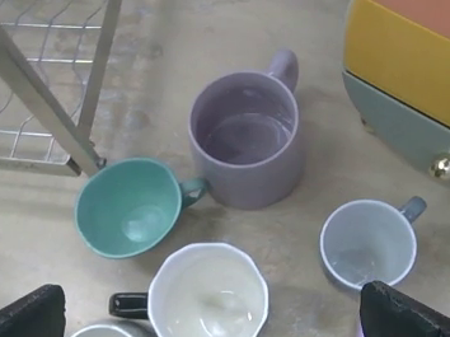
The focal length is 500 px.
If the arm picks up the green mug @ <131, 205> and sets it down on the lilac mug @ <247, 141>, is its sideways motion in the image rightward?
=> yes
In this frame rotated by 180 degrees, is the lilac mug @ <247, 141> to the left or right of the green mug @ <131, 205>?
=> left
